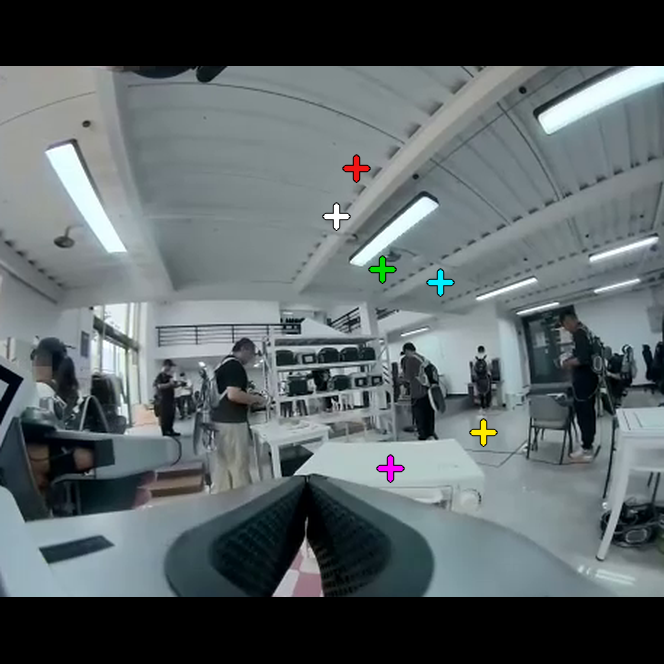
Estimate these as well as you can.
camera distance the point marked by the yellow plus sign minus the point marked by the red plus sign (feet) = 5.3
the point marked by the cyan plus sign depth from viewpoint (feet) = 13.6
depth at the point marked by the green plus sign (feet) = 11.8
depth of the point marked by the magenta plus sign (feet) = 1.4
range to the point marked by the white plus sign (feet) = 7.5
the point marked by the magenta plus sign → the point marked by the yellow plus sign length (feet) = 13.6
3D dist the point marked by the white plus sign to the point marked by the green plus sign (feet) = 5.1
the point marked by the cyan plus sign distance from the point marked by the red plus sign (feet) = 10.3
